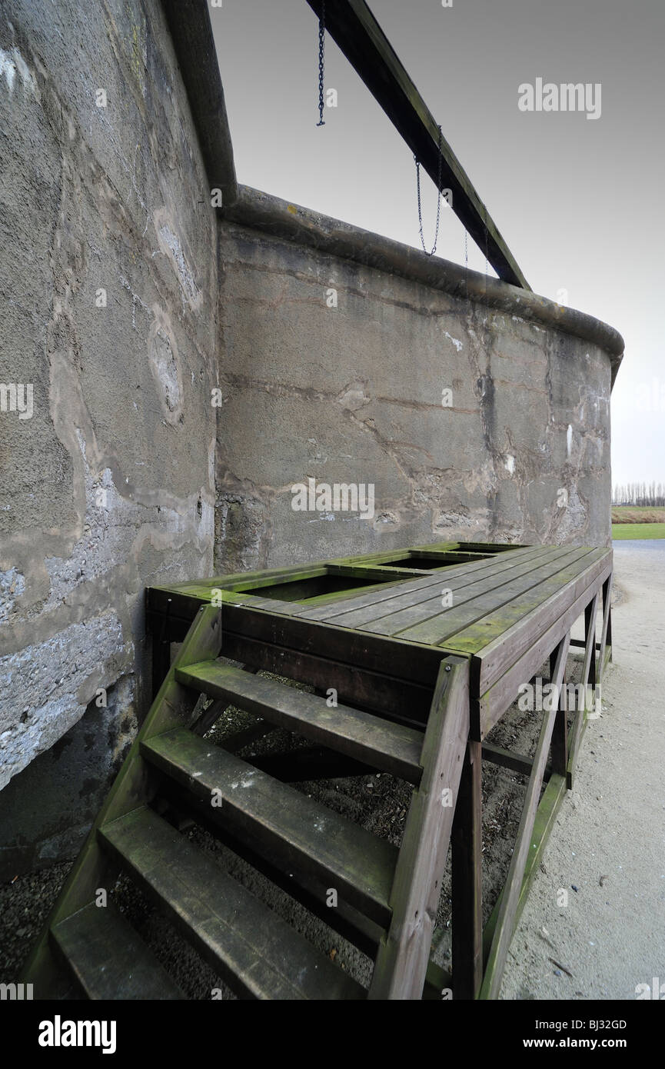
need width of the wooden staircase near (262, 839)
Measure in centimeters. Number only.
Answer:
103.2
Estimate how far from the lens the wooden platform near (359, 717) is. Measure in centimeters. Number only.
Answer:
148.1
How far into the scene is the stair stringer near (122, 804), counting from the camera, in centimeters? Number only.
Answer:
157.3
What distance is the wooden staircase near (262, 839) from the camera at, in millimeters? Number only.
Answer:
1334
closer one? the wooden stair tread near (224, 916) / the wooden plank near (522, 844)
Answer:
wooden stair tread
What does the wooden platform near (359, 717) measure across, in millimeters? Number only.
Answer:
1502
